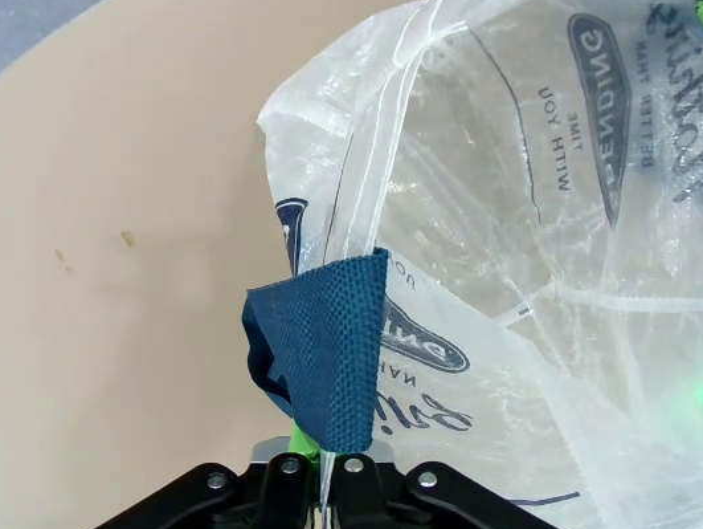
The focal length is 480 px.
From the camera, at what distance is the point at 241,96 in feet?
1.116

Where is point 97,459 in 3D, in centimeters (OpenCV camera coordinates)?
(-20.5, 15.8, 32.9)

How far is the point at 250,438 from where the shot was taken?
34.9 centimetres

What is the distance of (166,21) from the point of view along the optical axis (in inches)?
12.87

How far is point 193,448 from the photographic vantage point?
0.342 metres

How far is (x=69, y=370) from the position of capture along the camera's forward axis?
0.324 metres

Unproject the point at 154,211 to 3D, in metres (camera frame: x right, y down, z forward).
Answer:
(-0.145, -0.039, 0.333)

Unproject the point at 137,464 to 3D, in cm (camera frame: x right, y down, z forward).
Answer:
(-17.0, 16.1, 33.4)

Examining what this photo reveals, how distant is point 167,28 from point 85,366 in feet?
0.895

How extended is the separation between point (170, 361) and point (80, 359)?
7.5 centimetres

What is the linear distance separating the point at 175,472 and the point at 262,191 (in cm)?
23.2

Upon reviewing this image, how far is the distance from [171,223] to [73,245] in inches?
3.20

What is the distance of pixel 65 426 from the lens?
1.062 ft

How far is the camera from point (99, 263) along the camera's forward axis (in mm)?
327

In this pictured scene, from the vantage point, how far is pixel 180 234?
33.7 centimetres

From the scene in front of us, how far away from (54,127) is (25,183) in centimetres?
5.0

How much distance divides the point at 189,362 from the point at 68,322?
103mm

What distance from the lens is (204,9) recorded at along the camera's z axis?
33.2 cm
